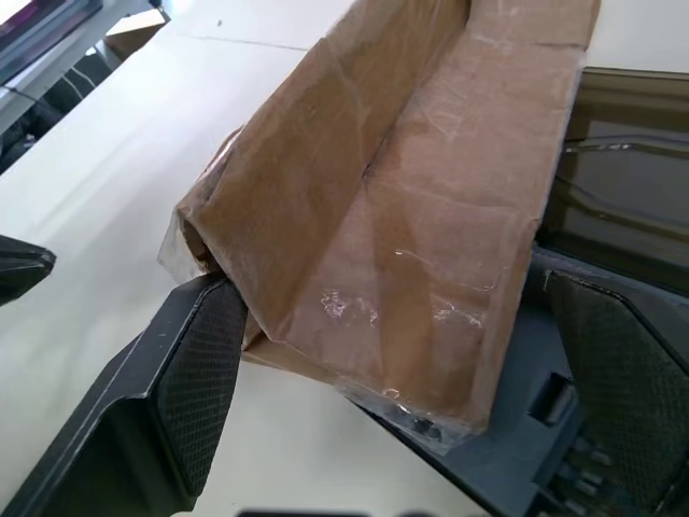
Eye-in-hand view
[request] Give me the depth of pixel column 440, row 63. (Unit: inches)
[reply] about 6 inches
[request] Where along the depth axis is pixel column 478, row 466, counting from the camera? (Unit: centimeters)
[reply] about 11 centimeters
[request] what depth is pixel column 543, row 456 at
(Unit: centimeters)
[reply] about 11 centimeters
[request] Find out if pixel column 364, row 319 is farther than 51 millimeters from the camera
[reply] yep
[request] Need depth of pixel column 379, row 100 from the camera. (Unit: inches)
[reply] about 5 inches
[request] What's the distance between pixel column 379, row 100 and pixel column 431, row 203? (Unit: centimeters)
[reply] about 4 centimeters
